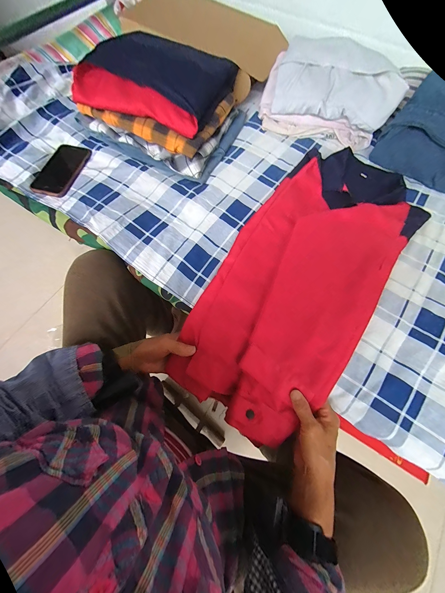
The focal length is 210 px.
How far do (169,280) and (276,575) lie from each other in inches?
17.70

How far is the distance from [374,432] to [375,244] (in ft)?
1.12

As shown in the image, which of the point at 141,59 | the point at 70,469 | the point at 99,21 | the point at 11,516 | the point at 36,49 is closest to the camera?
the point at 11,516

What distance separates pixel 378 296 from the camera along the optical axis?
0.41 m

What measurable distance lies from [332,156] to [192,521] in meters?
0.75

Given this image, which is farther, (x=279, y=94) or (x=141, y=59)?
(x=279, y=94)

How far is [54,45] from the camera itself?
66.1 centimetres

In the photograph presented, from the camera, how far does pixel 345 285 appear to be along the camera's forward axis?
0.39m

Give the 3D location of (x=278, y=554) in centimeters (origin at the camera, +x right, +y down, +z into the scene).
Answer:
(7.3, 33.9, 28.0)

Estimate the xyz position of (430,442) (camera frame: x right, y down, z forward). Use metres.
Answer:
(0.338, 0.238, 0.347)

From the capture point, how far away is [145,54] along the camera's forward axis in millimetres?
500

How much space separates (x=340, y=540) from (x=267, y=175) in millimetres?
725

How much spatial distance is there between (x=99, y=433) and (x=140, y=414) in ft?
0.46

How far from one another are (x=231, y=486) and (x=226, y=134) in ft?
2.60

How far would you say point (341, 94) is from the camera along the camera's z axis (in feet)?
1.74

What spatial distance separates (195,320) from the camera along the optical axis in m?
0.41

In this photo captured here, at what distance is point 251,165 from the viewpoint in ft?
1.78

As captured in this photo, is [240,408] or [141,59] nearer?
[240,408]

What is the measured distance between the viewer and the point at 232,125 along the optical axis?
586mm

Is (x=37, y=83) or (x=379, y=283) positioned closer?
(x=379, y=283)

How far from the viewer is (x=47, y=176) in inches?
20.95

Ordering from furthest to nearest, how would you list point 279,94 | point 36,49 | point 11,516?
point 36,49, point 279,94, point 11,516

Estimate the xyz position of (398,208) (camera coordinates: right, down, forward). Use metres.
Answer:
(0.397, -0.198, 0.481)
